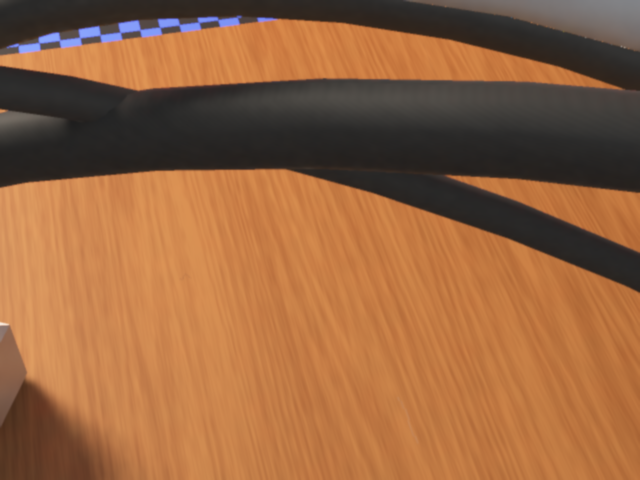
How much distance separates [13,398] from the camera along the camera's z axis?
1.141 ft

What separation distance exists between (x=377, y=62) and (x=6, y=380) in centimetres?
24.0

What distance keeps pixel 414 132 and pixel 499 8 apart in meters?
0.024

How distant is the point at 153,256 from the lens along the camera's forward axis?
15.55 inches

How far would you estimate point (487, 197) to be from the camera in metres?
0.144

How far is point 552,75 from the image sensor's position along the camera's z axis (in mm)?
477

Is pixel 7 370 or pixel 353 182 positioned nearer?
pixel 353 182

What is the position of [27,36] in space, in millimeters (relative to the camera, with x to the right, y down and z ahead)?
(-66, -46, 216)

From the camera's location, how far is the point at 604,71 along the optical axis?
193mm

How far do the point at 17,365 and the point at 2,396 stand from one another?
0.042 ft

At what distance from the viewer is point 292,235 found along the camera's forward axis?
40.5 centimetres

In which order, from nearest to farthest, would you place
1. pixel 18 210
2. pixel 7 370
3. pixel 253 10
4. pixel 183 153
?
pixel 183 153 → pixel 253 10 → pixel 7 370 → pixel 18 210

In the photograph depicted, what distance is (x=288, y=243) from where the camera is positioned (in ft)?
1.321

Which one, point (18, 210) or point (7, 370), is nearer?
point (7, 370)

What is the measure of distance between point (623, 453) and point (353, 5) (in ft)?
0.733

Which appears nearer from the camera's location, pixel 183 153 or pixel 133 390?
pixel 183 153

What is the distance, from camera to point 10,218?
0.404m

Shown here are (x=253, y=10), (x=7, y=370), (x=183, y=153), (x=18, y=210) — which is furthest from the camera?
(x=18, y=210)

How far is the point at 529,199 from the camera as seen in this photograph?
425 mm

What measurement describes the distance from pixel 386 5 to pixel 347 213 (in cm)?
22.3

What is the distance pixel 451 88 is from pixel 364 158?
1.3 centimetres

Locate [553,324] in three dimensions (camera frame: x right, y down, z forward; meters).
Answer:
(0.093, 0.034, 0.383)

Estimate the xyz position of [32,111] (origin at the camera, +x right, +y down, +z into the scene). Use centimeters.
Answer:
(-3.9, -1.8, 13.1)
